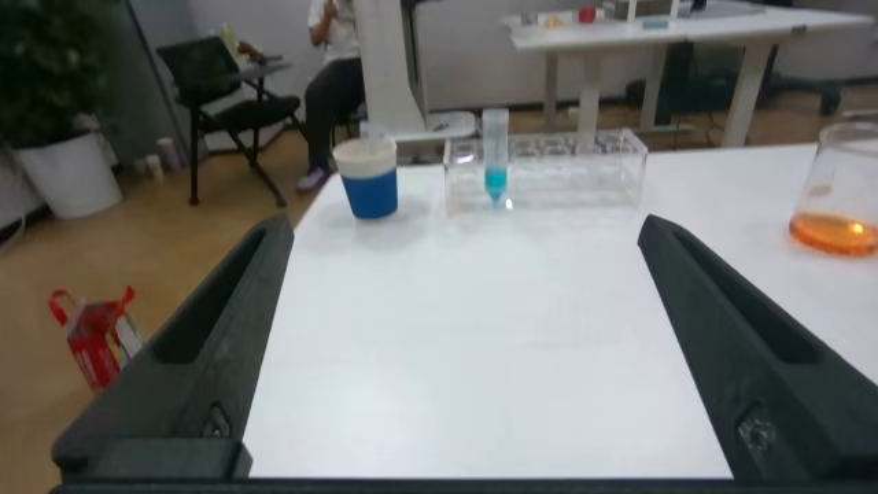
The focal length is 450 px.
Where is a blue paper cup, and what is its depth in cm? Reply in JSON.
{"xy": [364, 155], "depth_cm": 55.0}
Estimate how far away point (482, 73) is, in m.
3.371
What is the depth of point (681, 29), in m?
1.642
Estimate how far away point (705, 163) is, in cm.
62.7
